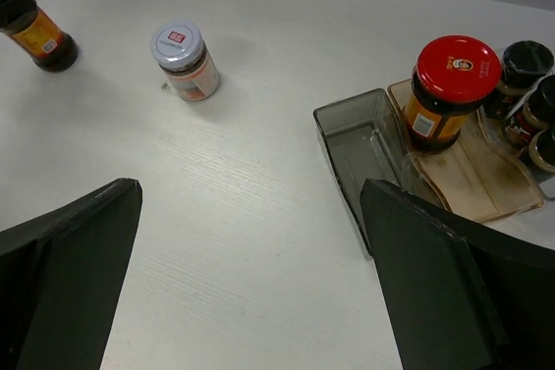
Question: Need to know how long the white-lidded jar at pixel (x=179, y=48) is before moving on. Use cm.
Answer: 10.5 cm

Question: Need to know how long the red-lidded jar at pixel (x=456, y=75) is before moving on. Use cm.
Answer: 11.4 cm

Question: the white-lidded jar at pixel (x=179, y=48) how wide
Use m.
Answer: 0.057 m

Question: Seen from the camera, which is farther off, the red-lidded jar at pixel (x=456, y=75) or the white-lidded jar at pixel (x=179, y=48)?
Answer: the white-lidded jar

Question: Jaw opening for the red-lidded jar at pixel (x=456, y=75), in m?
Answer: 0.058 m

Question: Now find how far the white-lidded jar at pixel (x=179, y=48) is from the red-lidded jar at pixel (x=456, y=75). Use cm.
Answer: 28.3 cm

